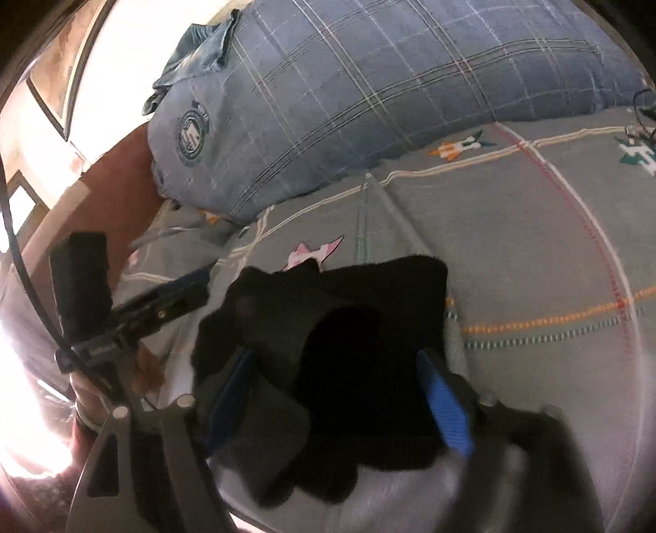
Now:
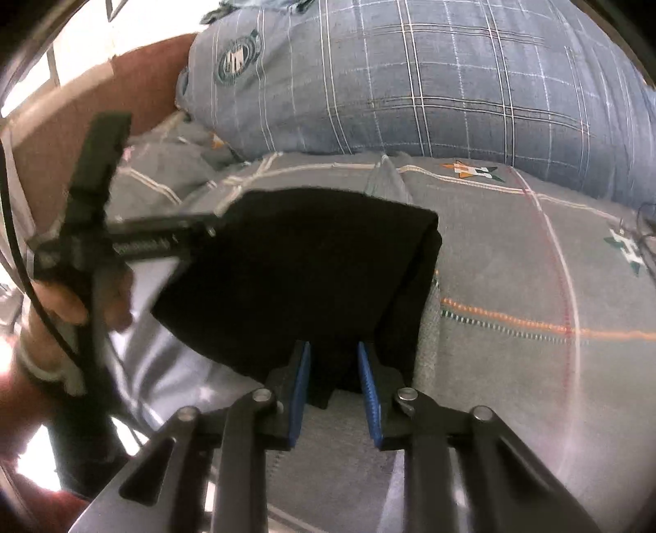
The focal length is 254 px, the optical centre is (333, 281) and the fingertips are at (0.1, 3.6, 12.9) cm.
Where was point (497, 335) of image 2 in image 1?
[539, 348]
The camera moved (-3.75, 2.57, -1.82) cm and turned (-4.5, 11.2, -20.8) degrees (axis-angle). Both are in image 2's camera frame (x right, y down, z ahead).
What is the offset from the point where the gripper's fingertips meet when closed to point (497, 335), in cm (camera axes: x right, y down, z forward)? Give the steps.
Match in image 1: (539, 348)
Lens distortion: too large to triangulate
Estimated depth ≈ 14.3 cm
Right of the camera ≈ 11.0 cm
Down from the camera ≈ 3.7 cm
From the fingertips = (right, down, depth) - fingertips = (11.0, 3.7, 14.3) - (0.1, 3.6, 12.9) = (10.9, 0.1, 1.4) cm
If I closed now, would that point be between the fingertips? no
